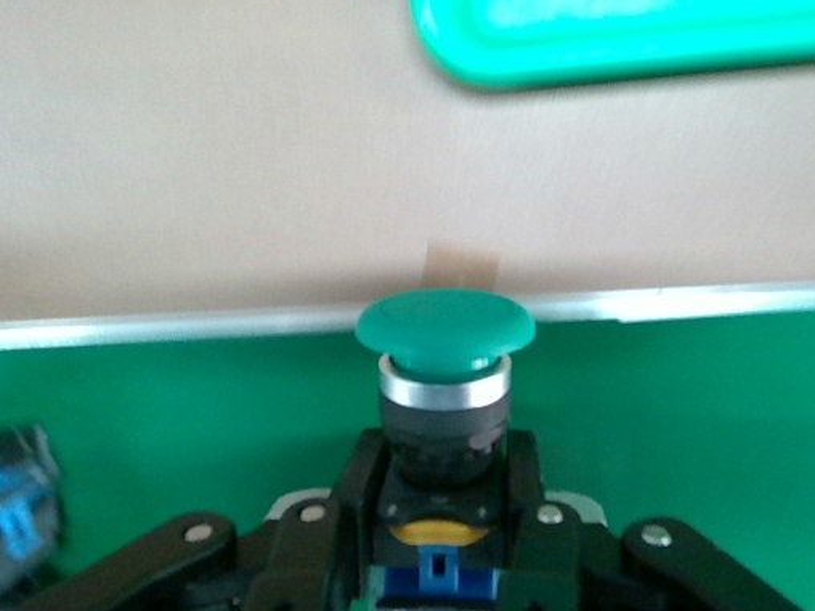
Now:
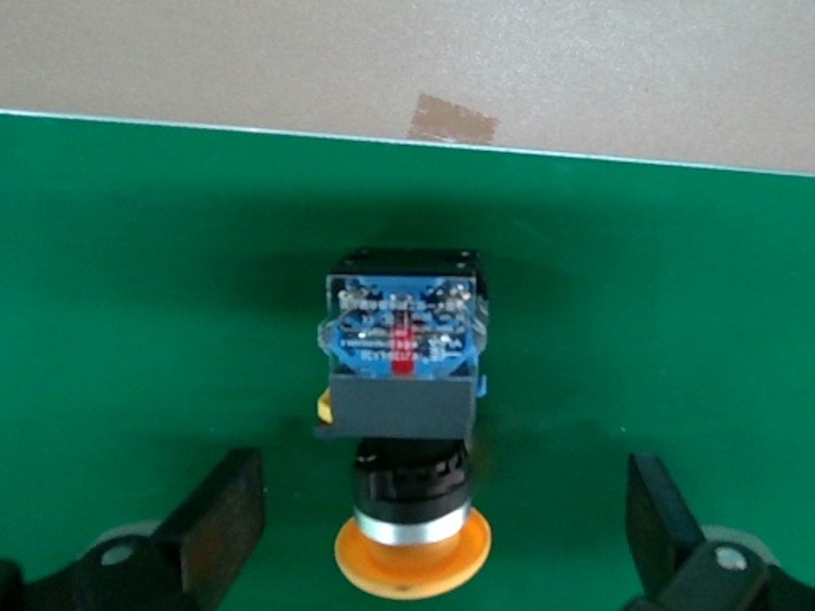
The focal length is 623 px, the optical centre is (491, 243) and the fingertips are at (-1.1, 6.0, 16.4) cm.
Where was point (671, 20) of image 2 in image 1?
[644, 153]
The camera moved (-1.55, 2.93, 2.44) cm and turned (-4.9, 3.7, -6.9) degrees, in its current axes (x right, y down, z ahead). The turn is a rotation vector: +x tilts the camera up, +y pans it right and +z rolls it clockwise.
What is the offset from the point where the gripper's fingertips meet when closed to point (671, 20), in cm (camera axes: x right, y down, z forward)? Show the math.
Same point in image 1: (644, 153)
Lens distortion: small
Without the rotation = (644, 153) rotated by (4.9, -3.7, 6.9) degrees = (617, 116)
Shift in y = 116 - 20 = 96 px
Pixels from centre = 116 - 243 = -127 px
Depth = (focal length * move down - pixels from centre * move ahead) / shift = (623 * 2.93 - (-127) * 2.44) / 96 = (1825.39 - (-309.88)) / 96 = 2135.27 / 96 = 22.2 cm
Right of the camera = (x - centre x) * depth / focal length = (671 - 491) * 22.2 / 623 = 6.4 cm
Down from the camera = (y - centre y) * depth / focal length = (20 - 243) * 22.2 / 623 = -7.9 cm
Offset = (right, down, depth) - fingertips = (6.4, -7.9, 22.2) - (-1.1, 6.0, 16.4) = (7.5, -13.9, 5.8) cm
Between the fingers? no
